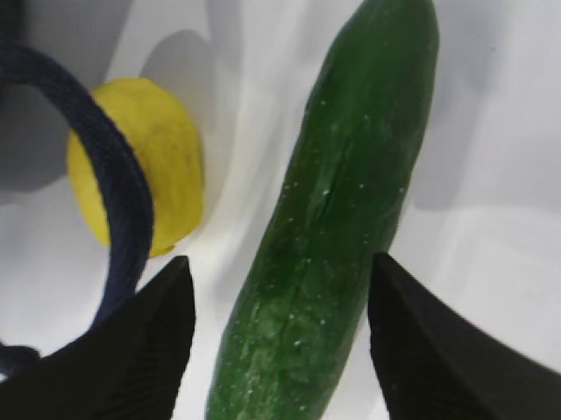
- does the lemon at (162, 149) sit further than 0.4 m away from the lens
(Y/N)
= N.
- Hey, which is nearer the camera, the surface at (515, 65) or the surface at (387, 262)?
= surface at (387, 262)
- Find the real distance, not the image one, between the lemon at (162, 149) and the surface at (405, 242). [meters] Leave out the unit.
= 0.109
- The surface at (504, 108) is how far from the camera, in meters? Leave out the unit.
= 0.157
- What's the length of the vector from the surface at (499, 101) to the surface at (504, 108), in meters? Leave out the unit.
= 0.003
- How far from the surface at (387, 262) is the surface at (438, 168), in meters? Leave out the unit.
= 0.071
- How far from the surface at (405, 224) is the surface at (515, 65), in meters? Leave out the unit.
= 0.070
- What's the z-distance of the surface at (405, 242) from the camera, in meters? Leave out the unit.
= 0.171
